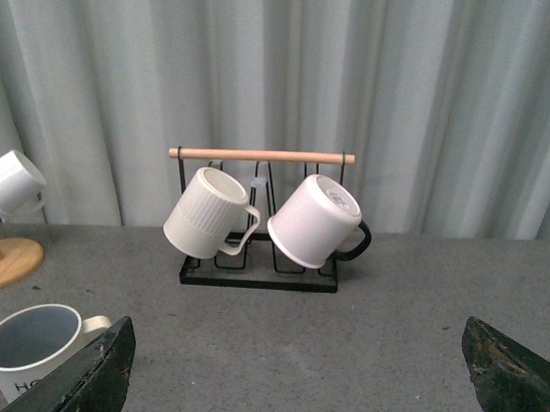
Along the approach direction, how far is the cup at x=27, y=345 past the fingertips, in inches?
8.1 inches.

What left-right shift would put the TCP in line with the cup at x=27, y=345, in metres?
0.234 metres left.

